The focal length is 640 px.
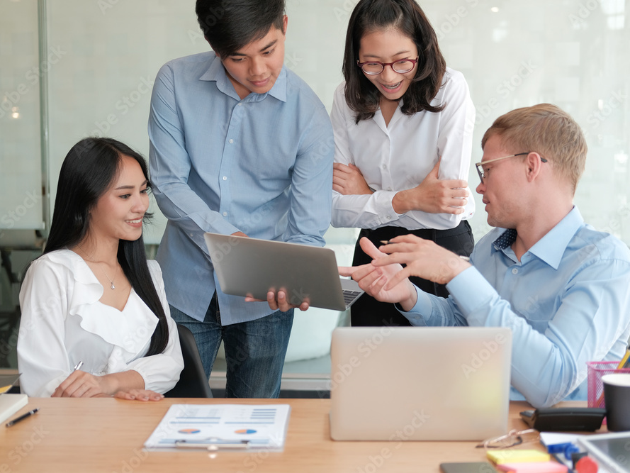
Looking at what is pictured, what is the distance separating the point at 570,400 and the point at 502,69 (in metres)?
2.40

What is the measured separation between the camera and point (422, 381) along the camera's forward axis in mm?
1215

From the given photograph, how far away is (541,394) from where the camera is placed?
4.74 ft

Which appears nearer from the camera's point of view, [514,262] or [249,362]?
[514,262]

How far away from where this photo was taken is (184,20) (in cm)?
361

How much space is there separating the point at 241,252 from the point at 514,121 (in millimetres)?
816

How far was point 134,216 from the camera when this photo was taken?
2136mm

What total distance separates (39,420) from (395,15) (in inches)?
63.2

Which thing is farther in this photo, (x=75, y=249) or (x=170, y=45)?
(x=170, y=45)

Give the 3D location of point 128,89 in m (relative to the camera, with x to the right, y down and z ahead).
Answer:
(-1.07, -0.85, 3.66)

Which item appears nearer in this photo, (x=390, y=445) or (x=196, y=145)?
(x=390, y=445)

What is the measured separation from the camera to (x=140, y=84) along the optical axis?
3.65m

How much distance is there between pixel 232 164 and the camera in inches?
86.7

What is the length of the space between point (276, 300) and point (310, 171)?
0.52 m

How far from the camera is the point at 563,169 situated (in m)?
1.68

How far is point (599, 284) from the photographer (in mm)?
1495

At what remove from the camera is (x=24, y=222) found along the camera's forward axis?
3772mm

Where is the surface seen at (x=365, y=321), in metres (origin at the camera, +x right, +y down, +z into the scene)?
(0.19, 0.31, 2.36)

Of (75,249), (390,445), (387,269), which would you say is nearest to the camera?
(390,445)

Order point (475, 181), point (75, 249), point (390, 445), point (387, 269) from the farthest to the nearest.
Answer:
point (475, 181)
point (75, 249)
point (387, 269)
point (390, 445)

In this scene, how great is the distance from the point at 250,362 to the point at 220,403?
0.79 metres

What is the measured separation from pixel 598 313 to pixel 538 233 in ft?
1.03

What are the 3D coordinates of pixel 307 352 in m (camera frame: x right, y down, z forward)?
(-0.05, 0.69, 3.82)
